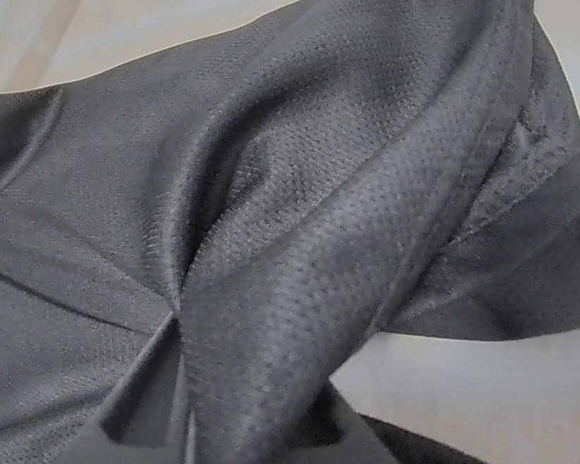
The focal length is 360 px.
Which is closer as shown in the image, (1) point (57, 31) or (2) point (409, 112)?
(2) point (409, 112)

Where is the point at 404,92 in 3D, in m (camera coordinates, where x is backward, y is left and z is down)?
(-0.105, -0.036, -0.040)

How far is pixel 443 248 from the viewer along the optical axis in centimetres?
10.6

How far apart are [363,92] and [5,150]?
203 millimetres

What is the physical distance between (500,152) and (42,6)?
36.4 cm

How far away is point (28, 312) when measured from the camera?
0.148 meters

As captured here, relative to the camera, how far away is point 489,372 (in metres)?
0.080

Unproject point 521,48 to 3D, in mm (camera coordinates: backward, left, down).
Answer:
(-97, -75, -50)

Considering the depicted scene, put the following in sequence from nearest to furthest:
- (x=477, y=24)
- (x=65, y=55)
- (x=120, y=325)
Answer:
1. (x=477, y=24)
2. (x=120, y=325)
3. (x=65, y=55)

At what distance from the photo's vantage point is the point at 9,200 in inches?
6.85

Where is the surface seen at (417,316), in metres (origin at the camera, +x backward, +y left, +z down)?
(-0.111, -0.037, 0.026)

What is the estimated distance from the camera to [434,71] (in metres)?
0.103

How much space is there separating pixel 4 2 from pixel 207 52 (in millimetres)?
409

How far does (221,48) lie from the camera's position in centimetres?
13.9

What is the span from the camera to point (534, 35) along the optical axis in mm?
105

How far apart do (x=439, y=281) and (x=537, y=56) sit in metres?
0.080

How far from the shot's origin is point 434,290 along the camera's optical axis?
0.350 feet

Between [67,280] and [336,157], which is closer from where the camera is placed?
[336,157]

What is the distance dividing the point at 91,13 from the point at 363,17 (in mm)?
200

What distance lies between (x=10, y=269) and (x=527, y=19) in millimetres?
251

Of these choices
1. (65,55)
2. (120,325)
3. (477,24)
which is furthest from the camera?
(65,55)

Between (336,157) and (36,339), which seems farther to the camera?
(36,339)

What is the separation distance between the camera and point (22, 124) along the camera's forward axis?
17.2 cm
